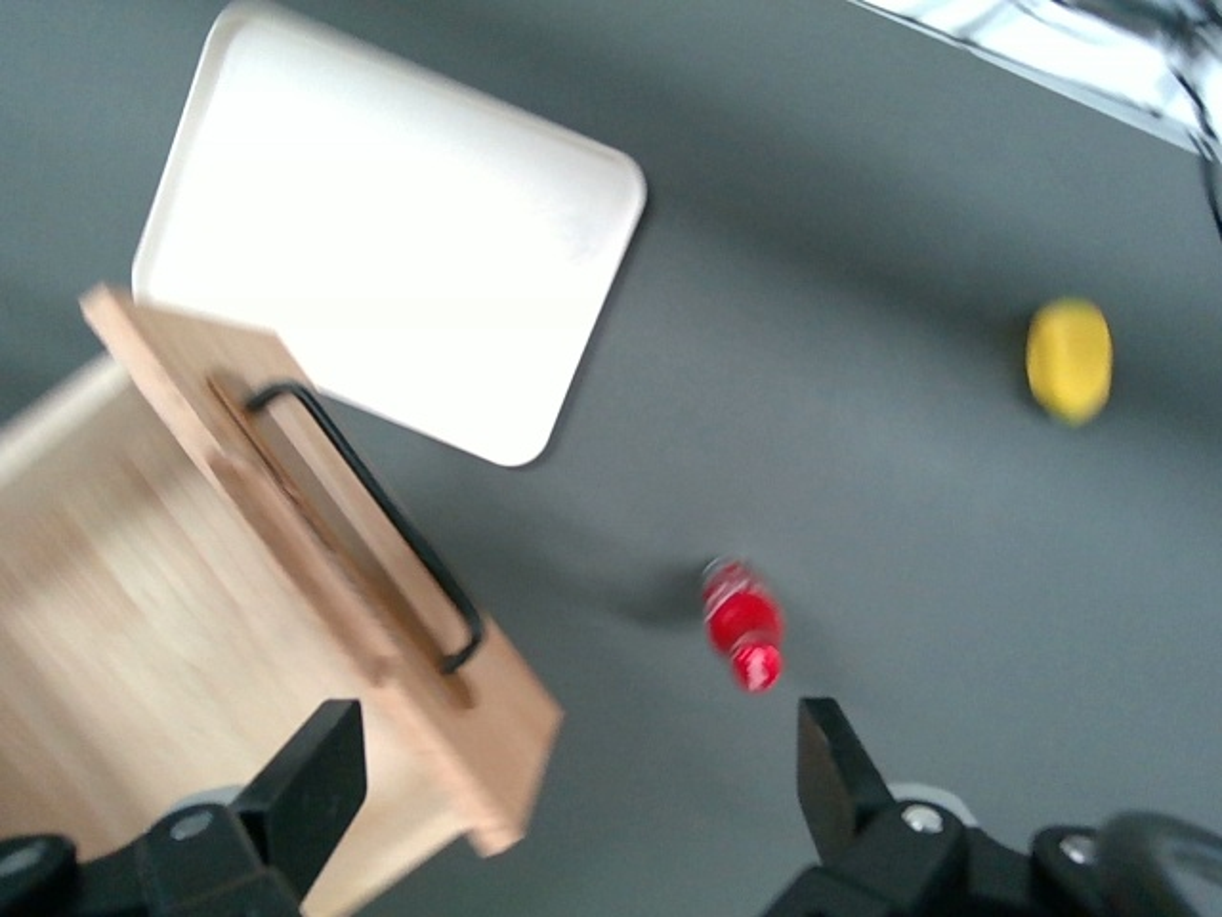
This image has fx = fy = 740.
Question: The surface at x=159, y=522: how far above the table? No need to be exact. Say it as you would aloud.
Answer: twenty-six centimetres

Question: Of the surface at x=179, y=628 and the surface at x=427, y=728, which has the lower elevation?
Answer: the surface at x=179, y=628

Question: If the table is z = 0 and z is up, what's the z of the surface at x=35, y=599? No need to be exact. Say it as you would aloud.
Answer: twenty-six centimetres

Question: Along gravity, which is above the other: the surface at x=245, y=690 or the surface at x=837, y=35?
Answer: the surface at x=245, y=690

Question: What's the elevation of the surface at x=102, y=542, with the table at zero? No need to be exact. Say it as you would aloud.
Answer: twenty-six centimetres

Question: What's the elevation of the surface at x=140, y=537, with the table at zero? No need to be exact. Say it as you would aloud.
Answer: twenty-six centimetres

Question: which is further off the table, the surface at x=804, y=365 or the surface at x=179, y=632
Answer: the surface at x=179, y=632

